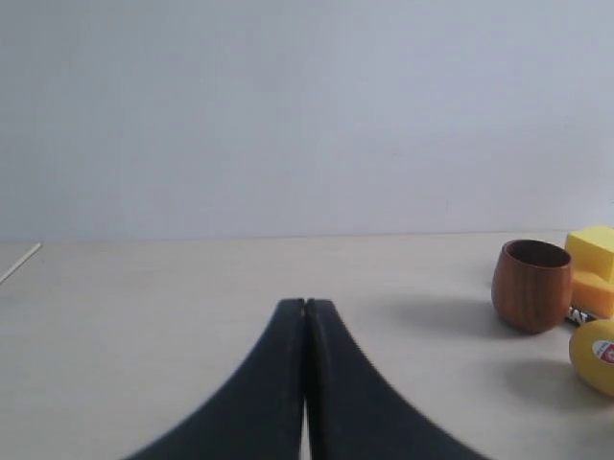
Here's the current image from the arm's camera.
What depth does the camera see the spot at pixel (596,215) at? Reply in plain English.
Answer:
I'd say 0.707 meters.
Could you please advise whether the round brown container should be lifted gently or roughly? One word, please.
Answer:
Gently.
Of the two, the cup @ (532,284) and the spot at pixel (381,405), which is closest to the camera? Reply in plain English.
Answer:
Going with the spot at pixel (381,405).
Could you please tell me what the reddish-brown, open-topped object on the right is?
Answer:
It appears to be a cup or a small pot.
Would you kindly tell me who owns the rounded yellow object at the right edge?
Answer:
Sorry, the photo can't show that.
From where this photo was taken, how far away is the spot at pixel (231,241)? Reply in plain English.
Answer:
About 0.697 meters.
distance the spot at pixel (381,405) and the cup @ (532,284)
Reply in plain English.
Answer:
Approximately 0.437 meters.
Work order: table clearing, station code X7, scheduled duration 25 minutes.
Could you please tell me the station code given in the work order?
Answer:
The station code is X7.
